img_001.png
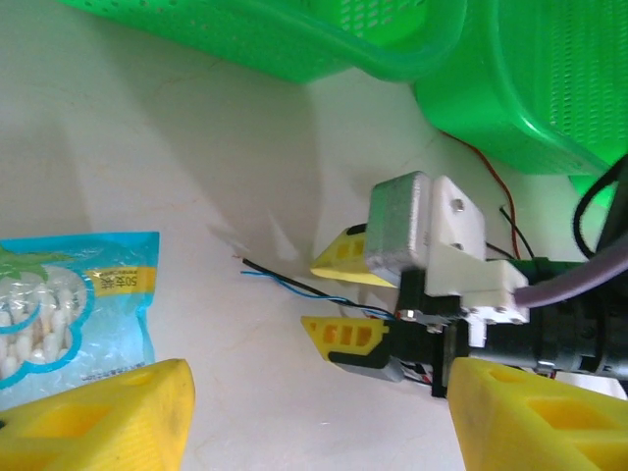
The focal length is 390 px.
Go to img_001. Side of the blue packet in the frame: left.
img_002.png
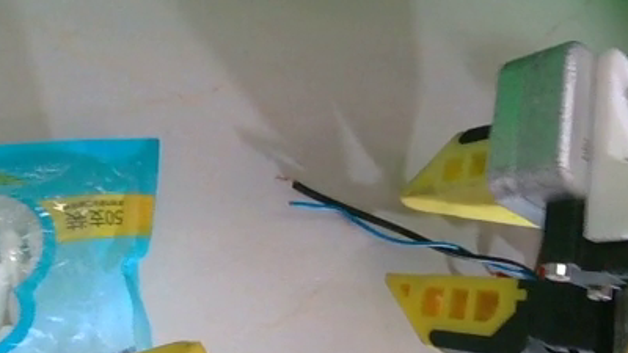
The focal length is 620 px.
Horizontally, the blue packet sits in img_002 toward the left.
